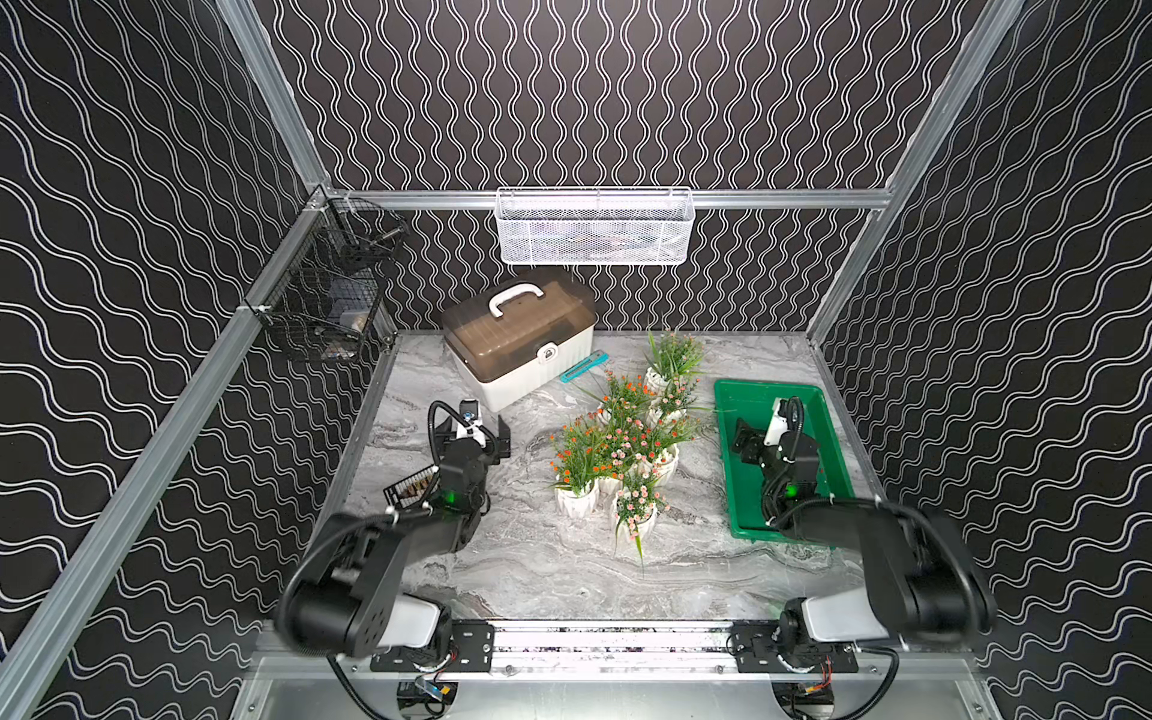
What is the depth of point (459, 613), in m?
0.80
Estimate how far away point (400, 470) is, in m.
0.96
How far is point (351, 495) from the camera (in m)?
0.94
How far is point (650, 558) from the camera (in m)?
0.86
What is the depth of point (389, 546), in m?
0.47
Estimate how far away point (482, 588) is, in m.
0.82
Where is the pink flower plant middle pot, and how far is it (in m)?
(679, 394), 0.924 m
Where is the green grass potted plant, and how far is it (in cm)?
(675, 353), 102.0 cm
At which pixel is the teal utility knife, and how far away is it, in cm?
(597, 359), 115.4 cm
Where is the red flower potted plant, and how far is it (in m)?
(627, 395), 0.915 m
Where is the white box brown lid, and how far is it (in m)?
(504, 341), 0.922 m
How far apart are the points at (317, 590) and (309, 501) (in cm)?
56.5
